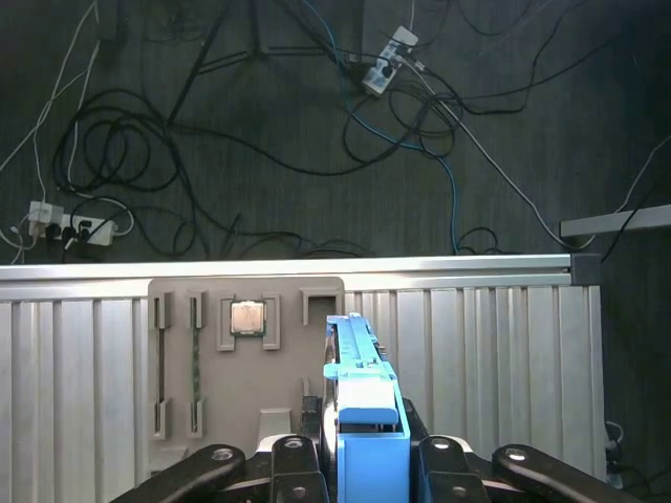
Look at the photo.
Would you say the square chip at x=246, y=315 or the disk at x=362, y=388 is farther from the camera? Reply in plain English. That's the square chip.
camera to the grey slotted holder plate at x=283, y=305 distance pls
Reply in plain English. The depth is 44.4 centimetres.
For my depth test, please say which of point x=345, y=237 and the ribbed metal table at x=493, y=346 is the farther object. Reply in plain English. Point x=345, y=237 is farther.
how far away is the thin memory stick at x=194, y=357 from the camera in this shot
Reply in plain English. The thin memory stick at x=194, y=357 sits about 42.7 centimetres away.
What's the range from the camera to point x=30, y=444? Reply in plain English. 41.9 centimetres from the camera.
